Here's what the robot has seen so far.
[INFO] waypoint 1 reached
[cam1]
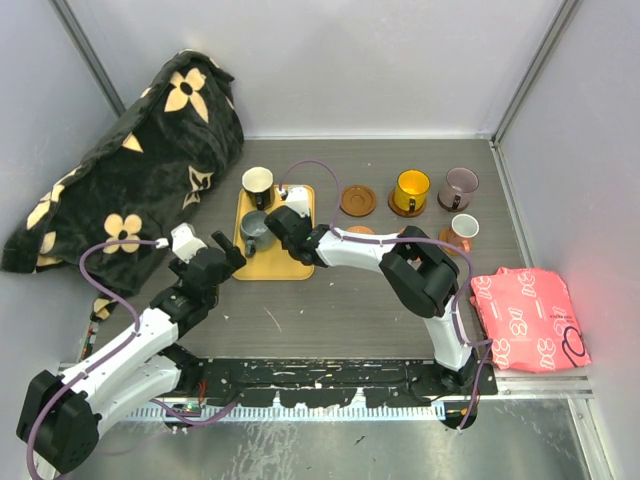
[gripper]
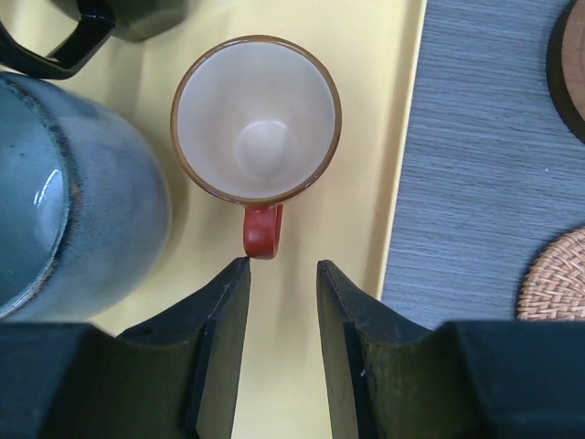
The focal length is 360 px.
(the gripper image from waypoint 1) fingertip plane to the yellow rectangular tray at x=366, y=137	7 centimetres
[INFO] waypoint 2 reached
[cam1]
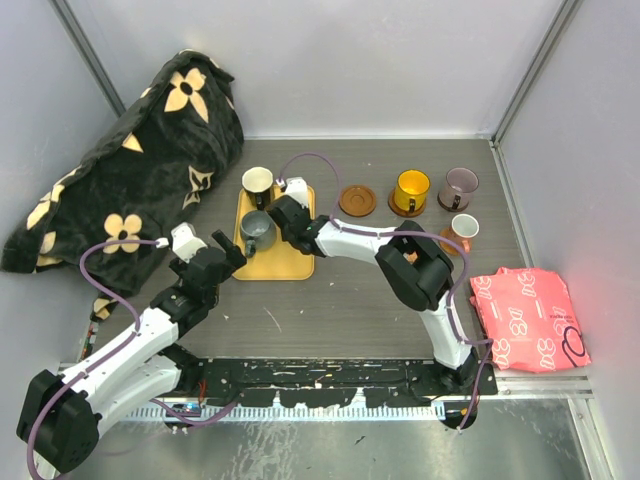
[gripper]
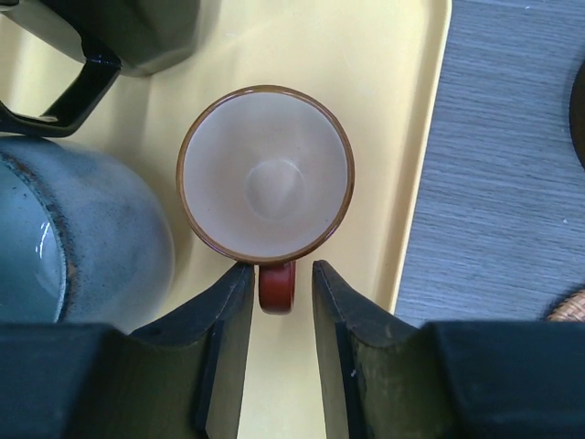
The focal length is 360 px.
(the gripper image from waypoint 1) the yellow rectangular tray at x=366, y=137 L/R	Right
